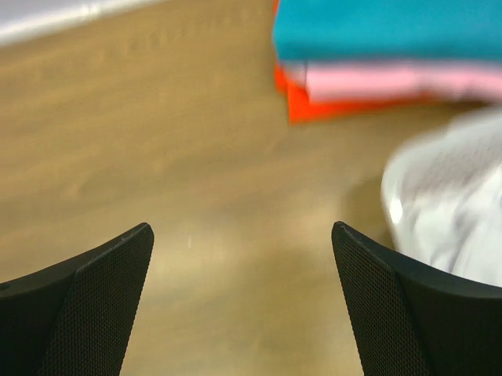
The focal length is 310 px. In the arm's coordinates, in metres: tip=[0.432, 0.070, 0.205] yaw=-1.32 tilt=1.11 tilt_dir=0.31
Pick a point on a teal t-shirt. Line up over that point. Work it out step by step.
Teal t-shirt: pixel (384, 27)
Spot straight below the gripper: (271, 247)
Offset right in the image ~ 0.111 m
Offset up in the image ~ 0.181 m
Image right, in the arm's axes = (cos(yaw), sin(yaw)) = (cos(-1.32), sin(-1.32)) = (0.248, -0.969)
Image up, in the arm's axes = (-sin(yaw), cos(yaw)) = (0.969, 0.248)
Move = offset right * image right + offset up * image up = 0.111 * (0.248, -0.969) + 0.181 * (0.969, 0.248) = (0.203, -0.063) m
Target = tip + move = (0.432, 0.070) + (0.203, -0.063) = (0.635, 0.007) m
Distance to move = sqrt(0.203**2 + (-0.063)**2) = 0.213 m
Lined up to begin with (within 0.02 m)? 0.213 >= 0.02, so no
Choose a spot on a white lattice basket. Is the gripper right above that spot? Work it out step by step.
White lattice basket: pixel (447, 212)
Spot straight below the gripper: (271, 247)
Offset right in the image ~ 0.162 m
Offset up in the image ~ 0.025 m
Image right, in the arm's axes = (cos(yaw), sin(yaw)) = (cos(-1.32), sin(-1.32)) = (0.248, -0.969)
Image up, in the arm's axes = (-sin(yaw), cos(yaw)) = (0.969, 0.248)
Move = offset right * image right + offset up * image up = 0.162 * (0.248, -0.969) + 0.025 * (0.969, 0.248) = (0.064, -0.151) m
Target = tip + move = (0.432, 0.070) + (0.064, -0.151) = (0.496, -0.081) m
Distance to move = sqrt(0.064**2 + (-0.151)**2) = 0.164 m
Lined up (within 0.02 m)? 0.164 >= 0.02, so no
